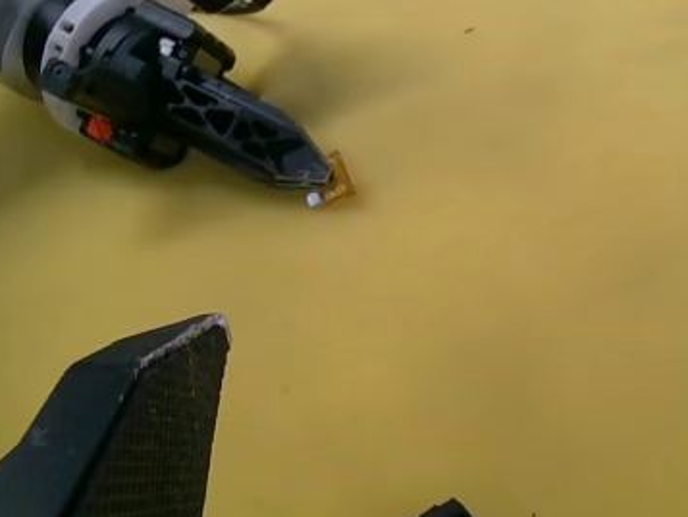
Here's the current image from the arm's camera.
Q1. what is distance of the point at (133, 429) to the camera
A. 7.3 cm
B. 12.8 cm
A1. A. 7.3 cm

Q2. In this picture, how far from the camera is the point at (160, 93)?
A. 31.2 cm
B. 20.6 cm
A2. A. 31.2 cm

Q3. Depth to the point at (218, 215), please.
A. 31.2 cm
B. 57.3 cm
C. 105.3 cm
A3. A. 31.2 cm

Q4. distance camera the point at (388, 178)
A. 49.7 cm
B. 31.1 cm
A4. B. 31.1 cm

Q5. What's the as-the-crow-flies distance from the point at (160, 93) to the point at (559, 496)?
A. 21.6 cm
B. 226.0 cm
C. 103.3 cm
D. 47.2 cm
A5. A. 21.6 cm

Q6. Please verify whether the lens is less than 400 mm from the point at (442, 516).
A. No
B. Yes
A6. B. Yes

